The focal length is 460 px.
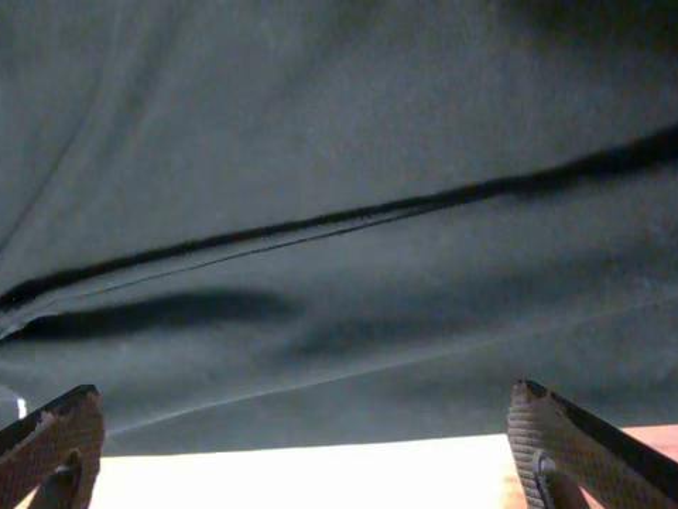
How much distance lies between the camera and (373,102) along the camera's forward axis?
189 mm

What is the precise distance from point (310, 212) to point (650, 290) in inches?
5.75

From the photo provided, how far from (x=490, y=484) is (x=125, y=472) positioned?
9.31 inches

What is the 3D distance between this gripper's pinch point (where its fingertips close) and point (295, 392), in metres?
0.158

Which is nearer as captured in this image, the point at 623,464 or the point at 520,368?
the point at 623,464

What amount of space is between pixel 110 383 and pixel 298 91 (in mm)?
193

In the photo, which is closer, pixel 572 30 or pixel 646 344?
pixel 572 30

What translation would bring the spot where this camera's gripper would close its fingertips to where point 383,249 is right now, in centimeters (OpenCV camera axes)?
(2.8, -3.7, 11.6)

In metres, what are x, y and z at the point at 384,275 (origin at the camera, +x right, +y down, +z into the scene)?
(0.021, 0.009, 0.215)

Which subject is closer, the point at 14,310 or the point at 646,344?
the point at 646,344

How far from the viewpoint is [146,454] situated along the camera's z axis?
11.41 inches

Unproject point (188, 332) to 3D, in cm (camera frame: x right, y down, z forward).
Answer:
(-8.0, 4.1, 23.7)

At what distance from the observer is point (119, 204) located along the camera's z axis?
0.747 feet

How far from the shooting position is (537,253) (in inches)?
7.88

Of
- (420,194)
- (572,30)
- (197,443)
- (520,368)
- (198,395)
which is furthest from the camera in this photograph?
(197,443)

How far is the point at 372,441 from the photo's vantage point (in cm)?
25.2

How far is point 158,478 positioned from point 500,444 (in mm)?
219

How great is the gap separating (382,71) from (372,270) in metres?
0.087

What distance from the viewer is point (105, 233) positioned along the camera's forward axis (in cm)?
23.6

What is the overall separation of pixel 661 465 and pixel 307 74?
6.74 inches

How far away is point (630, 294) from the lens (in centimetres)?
20.0

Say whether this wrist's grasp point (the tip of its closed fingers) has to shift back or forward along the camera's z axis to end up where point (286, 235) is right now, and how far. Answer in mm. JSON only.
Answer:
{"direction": "forward", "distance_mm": 122}

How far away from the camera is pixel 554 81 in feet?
0.578

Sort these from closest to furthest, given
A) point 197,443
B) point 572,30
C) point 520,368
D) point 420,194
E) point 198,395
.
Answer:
point 572,30
point 420,194
point 520,368
point 198,395
point 197,443

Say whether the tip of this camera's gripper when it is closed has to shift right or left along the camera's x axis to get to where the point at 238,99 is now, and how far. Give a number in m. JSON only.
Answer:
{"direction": "left", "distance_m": 0.037}

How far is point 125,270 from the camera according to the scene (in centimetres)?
23.5

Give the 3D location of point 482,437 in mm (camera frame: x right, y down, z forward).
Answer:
(73, 94, 240)
